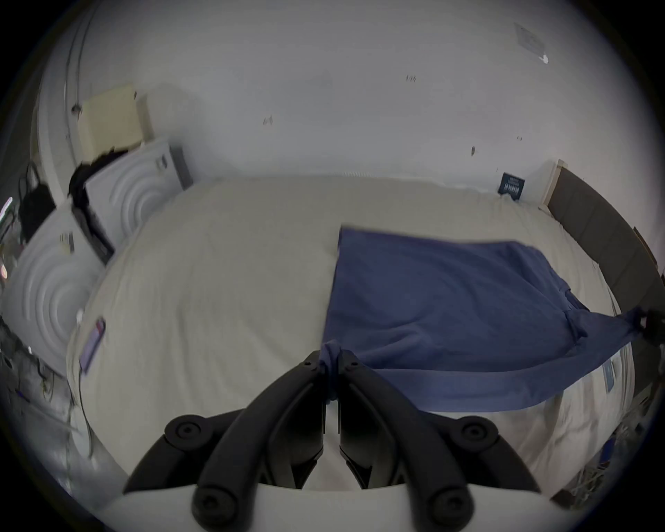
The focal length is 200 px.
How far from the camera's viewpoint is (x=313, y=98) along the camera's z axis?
0.671 m

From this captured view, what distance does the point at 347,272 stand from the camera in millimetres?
337

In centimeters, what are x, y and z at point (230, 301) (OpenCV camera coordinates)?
(-17.5, 6.0, 30.6)

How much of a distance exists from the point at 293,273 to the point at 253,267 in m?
0.085

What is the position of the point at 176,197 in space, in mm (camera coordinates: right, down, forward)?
(-646, -287, 614)

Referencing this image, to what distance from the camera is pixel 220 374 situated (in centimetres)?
22.6

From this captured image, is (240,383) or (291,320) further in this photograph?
(291,320)

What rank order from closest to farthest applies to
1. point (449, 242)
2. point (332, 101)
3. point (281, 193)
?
point (449, 242) < point (281, 193) < point (332, 101)

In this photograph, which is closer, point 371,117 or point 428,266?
point 428,266

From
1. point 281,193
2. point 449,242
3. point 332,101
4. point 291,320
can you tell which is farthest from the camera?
point 332,101

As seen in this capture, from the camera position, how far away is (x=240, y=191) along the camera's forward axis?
584mm

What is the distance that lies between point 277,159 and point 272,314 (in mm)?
893

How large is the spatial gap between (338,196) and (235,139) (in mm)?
772

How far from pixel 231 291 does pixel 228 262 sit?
0.252 ft

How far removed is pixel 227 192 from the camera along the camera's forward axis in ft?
1.925

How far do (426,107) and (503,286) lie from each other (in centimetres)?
81.6

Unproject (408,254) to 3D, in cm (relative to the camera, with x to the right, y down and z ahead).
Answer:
(14.4, -2.4, 35.9)

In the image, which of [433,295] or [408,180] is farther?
[408,180]

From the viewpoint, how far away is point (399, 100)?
2.049 ft

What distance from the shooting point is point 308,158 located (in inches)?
34.78

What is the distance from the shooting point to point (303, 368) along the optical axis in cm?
8.6

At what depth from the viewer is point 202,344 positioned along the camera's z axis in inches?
9.99

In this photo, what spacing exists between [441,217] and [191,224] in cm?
70.9
